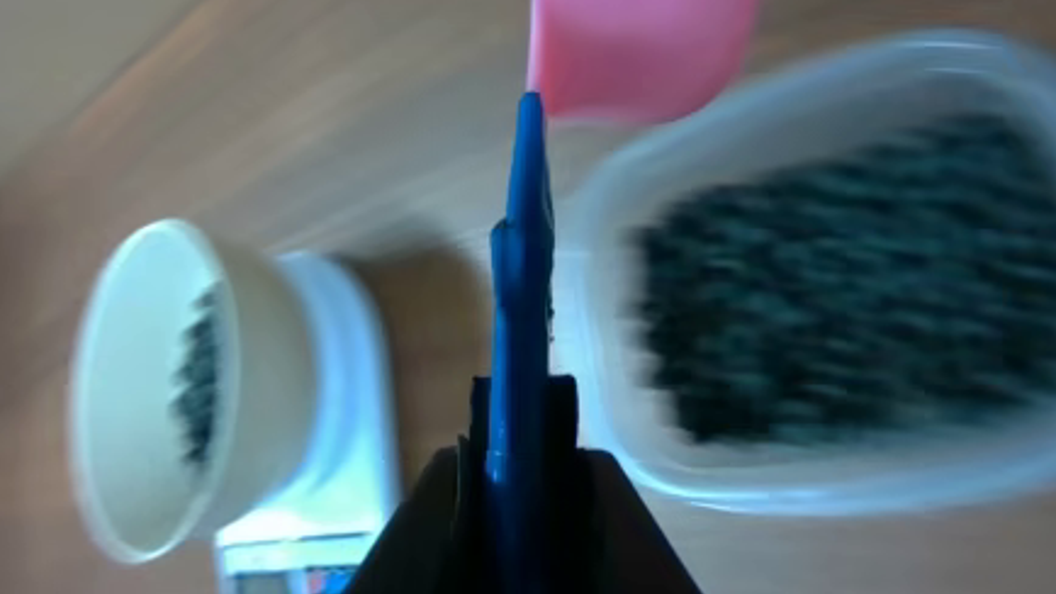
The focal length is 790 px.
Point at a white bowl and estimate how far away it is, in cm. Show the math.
Location: (901, 81)
Endpoints: (796, 69), (936, 504)
Size in pixels = sqrt((936 - 796)**2 + (504 - 69)**2) = 457 px
True size ~ 12.7 cm
Distance from the camera = focal length * true size / size in pixels = 790 * 12.7 / 457 = 22.0 cm
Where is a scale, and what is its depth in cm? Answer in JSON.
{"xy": [295, 544], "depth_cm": 43.0}
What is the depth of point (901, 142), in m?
0.241
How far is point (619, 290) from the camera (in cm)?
27.7
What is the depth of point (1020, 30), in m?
0.258
